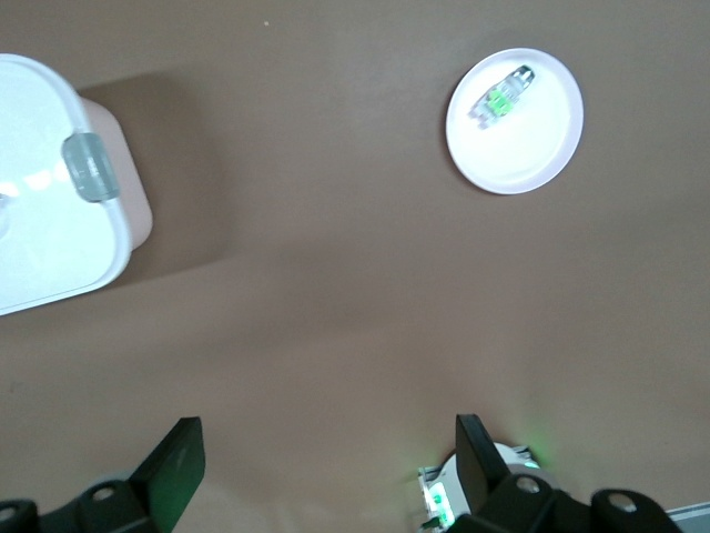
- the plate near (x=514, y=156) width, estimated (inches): 7.4
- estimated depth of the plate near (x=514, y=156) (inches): 23.3
